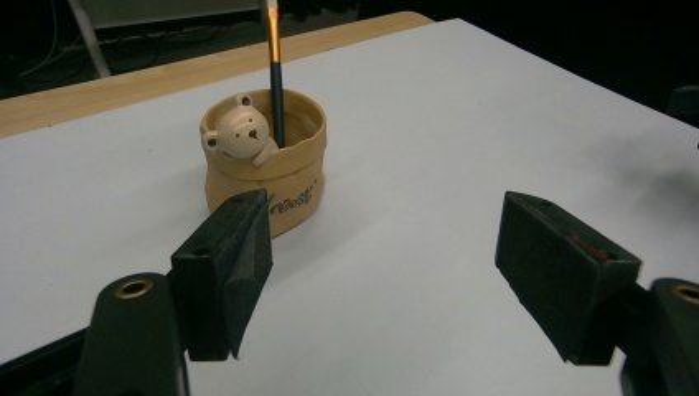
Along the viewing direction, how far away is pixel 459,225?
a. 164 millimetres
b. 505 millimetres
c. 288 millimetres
c
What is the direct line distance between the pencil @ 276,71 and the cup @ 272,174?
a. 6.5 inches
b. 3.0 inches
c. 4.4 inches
b
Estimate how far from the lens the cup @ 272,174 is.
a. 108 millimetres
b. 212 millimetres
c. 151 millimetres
b
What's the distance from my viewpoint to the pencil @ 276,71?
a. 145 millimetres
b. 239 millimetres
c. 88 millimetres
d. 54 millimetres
b
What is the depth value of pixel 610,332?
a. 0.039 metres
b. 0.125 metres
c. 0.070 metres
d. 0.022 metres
c
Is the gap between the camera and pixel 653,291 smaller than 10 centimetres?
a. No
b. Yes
b
